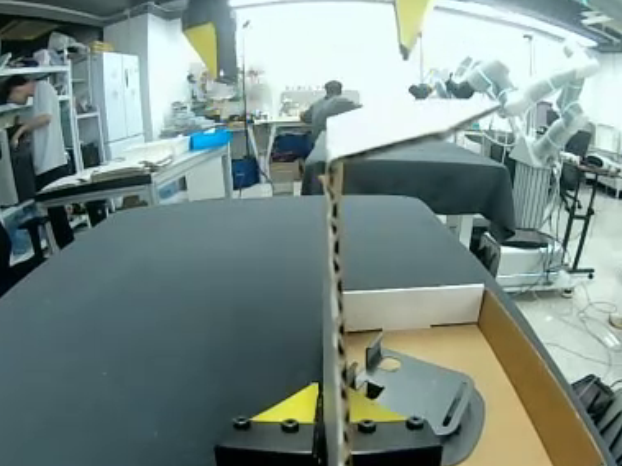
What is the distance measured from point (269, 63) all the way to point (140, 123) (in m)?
1.866

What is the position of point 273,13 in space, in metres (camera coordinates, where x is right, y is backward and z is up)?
(-0.537, -3.987, 2.983)

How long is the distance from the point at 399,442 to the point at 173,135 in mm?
4738

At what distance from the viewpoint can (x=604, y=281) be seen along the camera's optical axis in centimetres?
169.2

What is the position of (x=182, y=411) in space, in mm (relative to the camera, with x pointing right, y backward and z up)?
(-95, -216, -127)

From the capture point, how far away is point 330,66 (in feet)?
13.804

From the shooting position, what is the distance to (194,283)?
15.57 inches

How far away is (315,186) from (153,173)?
25.98 inches

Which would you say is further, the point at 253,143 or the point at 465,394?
the point at 253,143

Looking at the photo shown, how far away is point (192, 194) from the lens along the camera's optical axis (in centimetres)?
349.2

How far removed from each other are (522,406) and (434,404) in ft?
0.252

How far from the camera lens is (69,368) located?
25.0 cm

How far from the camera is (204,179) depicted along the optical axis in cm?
344.9

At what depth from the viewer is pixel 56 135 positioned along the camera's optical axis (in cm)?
199.4

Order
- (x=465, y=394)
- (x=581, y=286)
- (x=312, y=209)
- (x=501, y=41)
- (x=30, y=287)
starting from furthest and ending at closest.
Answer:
(x=501, y=41)
(x=581, y=286)
(x=312, y=209)
(x=30, y=287)
(x=465, y=394)

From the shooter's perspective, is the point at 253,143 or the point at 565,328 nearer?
the point at 565,328

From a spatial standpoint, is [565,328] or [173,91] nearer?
[565,328]

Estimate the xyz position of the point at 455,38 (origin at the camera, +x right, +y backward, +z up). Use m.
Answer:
(1.892, -3.856, 2.690)

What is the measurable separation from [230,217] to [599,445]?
0.617 metres

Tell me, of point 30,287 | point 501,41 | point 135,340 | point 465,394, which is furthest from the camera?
point 501,41

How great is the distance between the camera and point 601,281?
1.695 metres

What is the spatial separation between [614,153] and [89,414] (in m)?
6.159

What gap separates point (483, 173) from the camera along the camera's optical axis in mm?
1105
